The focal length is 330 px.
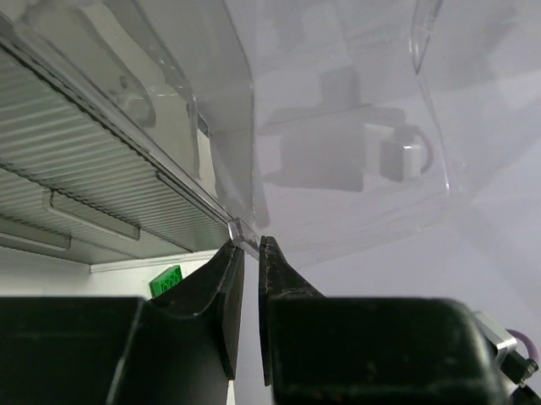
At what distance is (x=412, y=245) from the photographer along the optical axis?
66.2 centimetres

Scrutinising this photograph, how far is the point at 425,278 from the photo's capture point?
2.121 feet

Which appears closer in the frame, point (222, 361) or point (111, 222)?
point (222, 361)

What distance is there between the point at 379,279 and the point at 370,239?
0.083 metres

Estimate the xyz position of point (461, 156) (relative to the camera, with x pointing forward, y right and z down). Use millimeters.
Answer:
(658, 395, -99)

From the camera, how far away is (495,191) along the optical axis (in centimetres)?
62.8

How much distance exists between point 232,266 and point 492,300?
2.220 feet

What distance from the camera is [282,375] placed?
0.030 m

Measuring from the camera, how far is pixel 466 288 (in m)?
0.620

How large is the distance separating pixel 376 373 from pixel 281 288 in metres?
0.057

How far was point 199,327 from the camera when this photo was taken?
0.052m

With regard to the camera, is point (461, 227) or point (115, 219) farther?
point (461, 227)

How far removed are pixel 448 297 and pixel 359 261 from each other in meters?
0.174

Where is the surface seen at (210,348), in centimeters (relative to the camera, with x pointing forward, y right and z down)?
(6.1, -1.0, 2.6)

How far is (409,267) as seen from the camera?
657mm

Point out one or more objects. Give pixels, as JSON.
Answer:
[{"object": "drawer lip", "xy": [240, 226]}, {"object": "dark green brick", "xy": [166, 280]}]

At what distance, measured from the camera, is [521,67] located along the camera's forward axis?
61.6cm

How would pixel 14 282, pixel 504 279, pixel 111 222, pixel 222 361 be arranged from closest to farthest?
pixel 222 361, pixel 111 222, pixel 14 282, pixel 504 279
